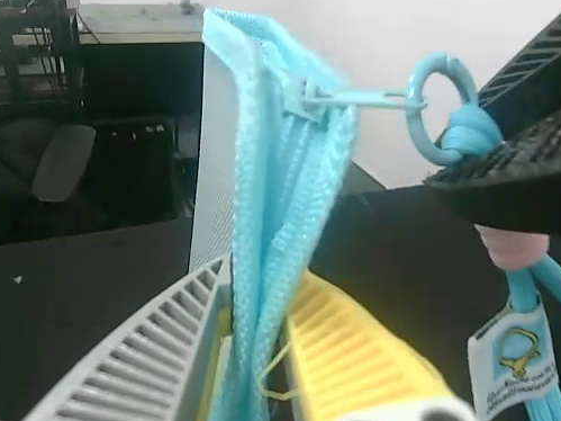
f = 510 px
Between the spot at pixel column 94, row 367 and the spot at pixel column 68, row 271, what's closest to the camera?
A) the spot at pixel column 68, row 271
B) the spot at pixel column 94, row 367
B
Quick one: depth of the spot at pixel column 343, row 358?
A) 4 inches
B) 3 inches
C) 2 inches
A
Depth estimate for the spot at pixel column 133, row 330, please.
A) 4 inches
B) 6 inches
A
